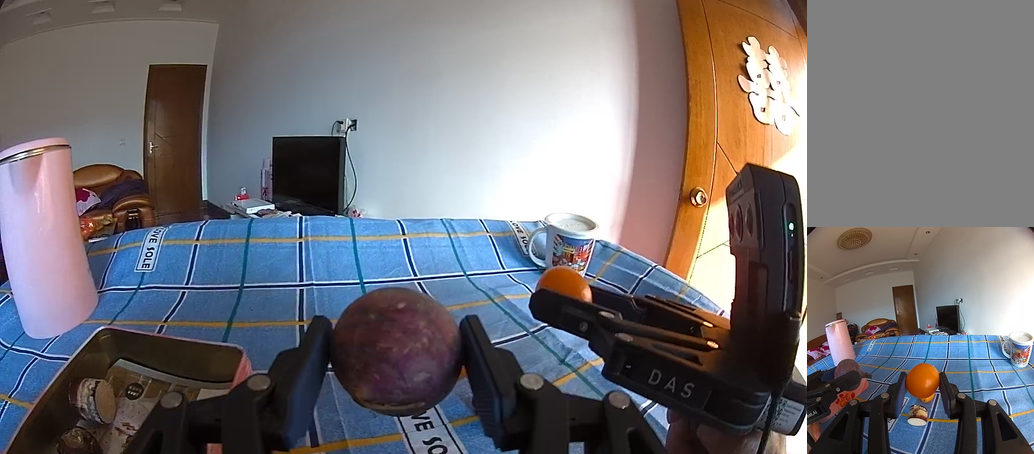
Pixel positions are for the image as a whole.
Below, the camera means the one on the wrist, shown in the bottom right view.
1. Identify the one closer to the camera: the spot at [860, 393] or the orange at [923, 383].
The orange at [923, 383].
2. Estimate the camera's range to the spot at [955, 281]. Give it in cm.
159.5 cm.
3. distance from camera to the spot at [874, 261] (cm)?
263.6 cm.
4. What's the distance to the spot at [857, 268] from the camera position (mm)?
2640 mm.
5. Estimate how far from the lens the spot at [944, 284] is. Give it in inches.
77.7 in.
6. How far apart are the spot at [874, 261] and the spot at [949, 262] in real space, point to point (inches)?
103.0 in.
